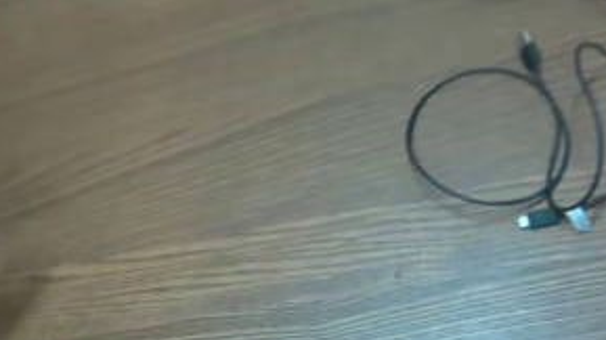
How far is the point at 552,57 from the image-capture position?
0.59 metres

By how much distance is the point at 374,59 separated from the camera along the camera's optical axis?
638mm

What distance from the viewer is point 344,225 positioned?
22.28 inches

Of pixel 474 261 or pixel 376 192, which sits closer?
pixel 474 261

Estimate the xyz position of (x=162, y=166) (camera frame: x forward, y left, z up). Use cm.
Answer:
(64.3, 13.5, 0.3)

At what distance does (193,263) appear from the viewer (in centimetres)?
58.5

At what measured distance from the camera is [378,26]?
0.66 metres

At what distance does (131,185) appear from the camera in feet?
2.11

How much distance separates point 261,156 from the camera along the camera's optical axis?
2.033 ft

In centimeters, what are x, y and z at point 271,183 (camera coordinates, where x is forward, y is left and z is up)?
(60.3, 2.9, -1.2)

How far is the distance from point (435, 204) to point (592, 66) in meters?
0.17

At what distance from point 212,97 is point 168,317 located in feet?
0.72

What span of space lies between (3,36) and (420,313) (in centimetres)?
59.3

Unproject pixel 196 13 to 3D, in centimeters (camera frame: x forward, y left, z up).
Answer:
(72.7, 11.5, 16.6)

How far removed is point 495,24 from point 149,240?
14.31 inches

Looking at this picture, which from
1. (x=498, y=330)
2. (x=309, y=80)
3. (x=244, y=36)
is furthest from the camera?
(x=244, y=36)

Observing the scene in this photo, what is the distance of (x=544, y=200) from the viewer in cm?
53.3

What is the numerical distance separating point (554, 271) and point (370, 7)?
1.001ft

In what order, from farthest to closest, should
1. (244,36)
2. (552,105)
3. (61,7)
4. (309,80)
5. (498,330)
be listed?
(61,7) > (244,36) > (309,80) > (552,105) > (498,330)

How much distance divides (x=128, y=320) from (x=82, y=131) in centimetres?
22.0

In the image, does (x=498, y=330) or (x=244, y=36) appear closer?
(x=498, y=330)

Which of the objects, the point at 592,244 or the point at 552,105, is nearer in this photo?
the point at 592,244

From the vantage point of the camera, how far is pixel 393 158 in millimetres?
584
